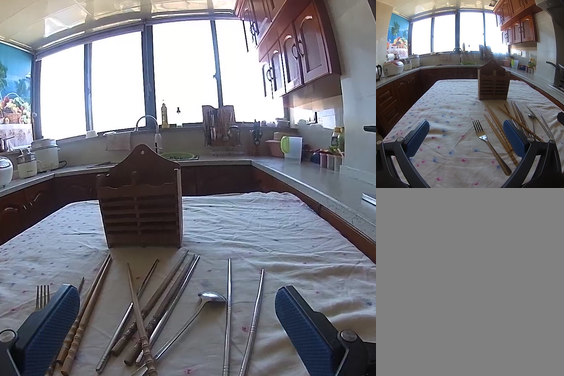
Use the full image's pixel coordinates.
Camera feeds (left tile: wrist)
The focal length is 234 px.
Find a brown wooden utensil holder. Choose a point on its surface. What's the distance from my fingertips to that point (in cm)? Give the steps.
Where the fingertips would meet: at (178, 283), depth ≈ 12.9 cm
Brown wooden utensil holder: at (141, 205), depth ≈ 40.2 cm
Ahead = object depth - fingertip depth = 40.2 - 12.9 = 27.3 cm
Right of the fingertips ≈ -6.2 cm
Down from the fingertips ≈ -5.9 cm
Straight-line distance = √(ahead² + right² + down²) = √(27.3² + (-6.2)² + (-5.9)²) = 28.6 cm
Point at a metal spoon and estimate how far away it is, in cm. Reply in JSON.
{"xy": [171, 344], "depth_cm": 20.5}
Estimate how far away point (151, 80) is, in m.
1.961
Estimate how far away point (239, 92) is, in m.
1.921
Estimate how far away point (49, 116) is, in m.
2.152
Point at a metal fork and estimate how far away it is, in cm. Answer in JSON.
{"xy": [43, 293], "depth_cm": 27.9}
